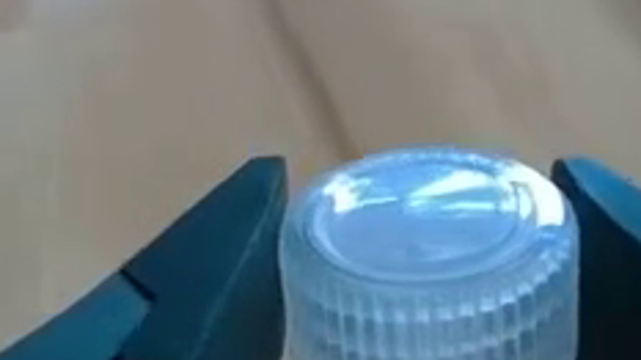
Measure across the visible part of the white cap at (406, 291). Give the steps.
Actual size ≈ 2.8 cm
Edges: (287, 291), (576, 291)
Size in pixels = 576 - 287 = 289 px
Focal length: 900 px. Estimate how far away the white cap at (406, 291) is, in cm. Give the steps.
Depth = focal length × actual size / size in pixels = 900 × 2.8 / 289 = 8.7 cm
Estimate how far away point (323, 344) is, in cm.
8.7
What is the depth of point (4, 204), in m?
0.17
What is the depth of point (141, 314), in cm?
6.8
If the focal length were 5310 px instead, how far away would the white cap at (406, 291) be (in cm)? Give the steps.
Depth = focal length × actual size / size in pixels = 5310 × 2.8 / 289 = 51.4 cm
